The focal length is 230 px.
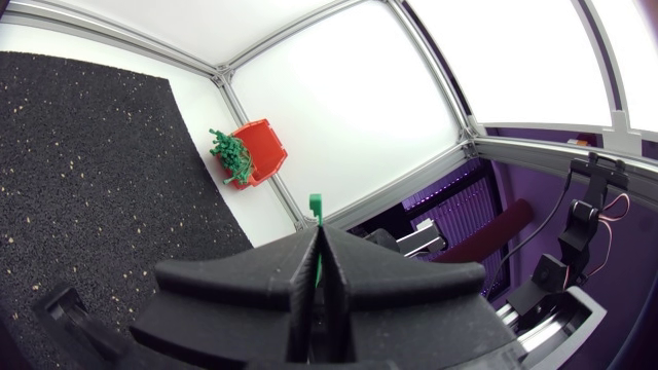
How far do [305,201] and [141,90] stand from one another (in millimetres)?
689

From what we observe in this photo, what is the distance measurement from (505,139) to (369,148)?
1.621 feet

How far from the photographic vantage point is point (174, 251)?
283 mm

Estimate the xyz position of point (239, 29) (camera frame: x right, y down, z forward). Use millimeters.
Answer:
(-264, -455, 637)

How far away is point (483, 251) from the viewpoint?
6.388 feet

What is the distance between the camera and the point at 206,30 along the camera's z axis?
21.34 inches

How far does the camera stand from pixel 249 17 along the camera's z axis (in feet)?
1.992

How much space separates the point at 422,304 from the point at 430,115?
2.963 feet

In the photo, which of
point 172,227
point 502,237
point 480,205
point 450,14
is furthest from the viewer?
point 480,205

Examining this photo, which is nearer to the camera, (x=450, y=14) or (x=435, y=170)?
(x=450, y=14)

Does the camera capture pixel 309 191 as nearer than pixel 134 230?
No

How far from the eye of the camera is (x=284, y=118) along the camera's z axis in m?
0.851

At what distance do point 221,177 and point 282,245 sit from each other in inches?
20.75

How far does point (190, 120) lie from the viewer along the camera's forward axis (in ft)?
1.713

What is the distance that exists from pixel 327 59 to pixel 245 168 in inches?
20.90

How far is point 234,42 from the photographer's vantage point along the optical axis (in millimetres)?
704

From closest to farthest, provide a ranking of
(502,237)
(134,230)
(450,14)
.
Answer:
1. (134,230)
2. (450,14)
3. (502,237)

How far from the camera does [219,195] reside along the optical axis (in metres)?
0.480

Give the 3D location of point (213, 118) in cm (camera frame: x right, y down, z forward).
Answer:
(-32.5, -14.9, 65.1)

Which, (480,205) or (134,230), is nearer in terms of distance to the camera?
(134,230)

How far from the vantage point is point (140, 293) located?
18.7 cm

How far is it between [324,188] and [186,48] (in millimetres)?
694

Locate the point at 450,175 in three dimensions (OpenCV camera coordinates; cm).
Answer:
(165.1, 9.7, 260.2)
